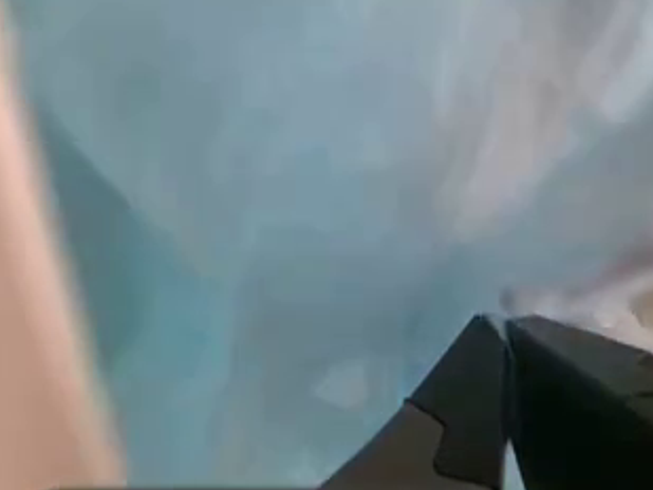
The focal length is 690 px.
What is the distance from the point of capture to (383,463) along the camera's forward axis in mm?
63

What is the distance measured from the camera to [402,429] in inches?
2.74

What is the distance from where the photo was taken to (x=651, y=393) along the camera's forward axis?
64 mm

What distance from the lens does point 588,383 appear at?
69 mm

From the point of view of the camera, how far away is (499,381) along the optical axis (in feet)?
0.26
